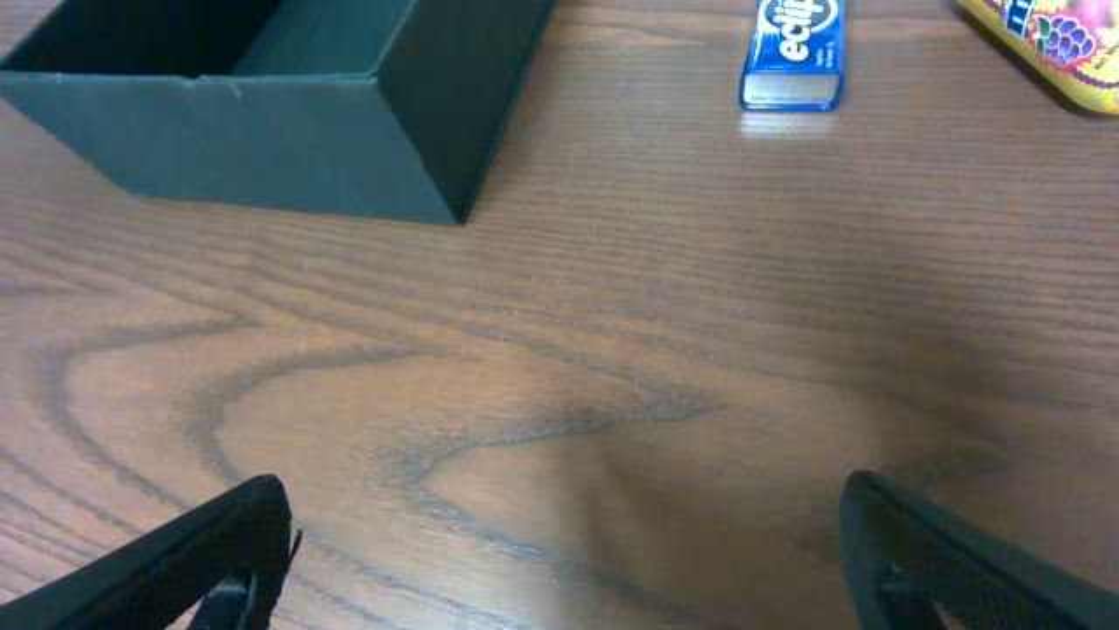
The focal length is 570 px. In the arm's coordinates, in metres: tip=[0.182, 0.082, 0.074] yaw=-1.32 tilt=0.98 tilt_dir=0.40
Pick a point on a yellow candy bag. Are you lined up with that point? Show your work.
Yellow candy bag: pixel (1058, 32)
Spot straight below the gripper: (617, 577)
Gap right in the picture ≈ 0.170 m
Gap up in the picture ≈ 0.171 m
Picture right, in the arm's axes = (cos(yaw), sin(yaw)) = (cos(-1.32), sin(-1.32)) = (0.248, -0.969)
Picture up, in the arm's axes = (-sin(yaw), cos(yaw)) = (0.969, 0.248)
Move = gap right × picture right + gap up × picture up = 0.170 × (0.248, -0.969) + 0.171 × (0.969, 0.248) = (0.208, -0.122) m
New position = tip + move = (0.182, 0.082) + (0.208, -0.122) = (0.390, -0.040) m
Length of the move = √(0.208² + (-0.122)²) = 0.241 m
Lined up (within 0.02 m)? 0.241 ≥ 0.02, so no
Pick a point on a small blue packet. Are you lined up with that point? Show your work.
Small blue packet: pixel (794, 62)
Spot straight below the gripper: (617, 577)
Gap right in the picture ≈ 0.083 m
Gap up in the picture ≈ 0.182 m
Picture right, in the arm's axes = (cos(yaw), sin(yaw)) = (cos(-1.32), sin(-1.32)) = (0.248, -0.969)
Picture up, in the arm's axes = (-sin(yaw), cos(yaw)) = (0.969, 0.248)
Move = gap right × picture right + gap up × picture up = 0.083 × (0.248, -0.969) + 0.182 × (0.969, 0.248) = (0.197, -0.035) m
New position = tip + move = (0.182, 0.082) + (0.197, -0.035) = (0.379, 0.047) m
Length of the move = √(0.197² + (-0.035)²) = 0.200 m
Lined up (within 0.02 m)? 0.200 ≥ 0.02, so no
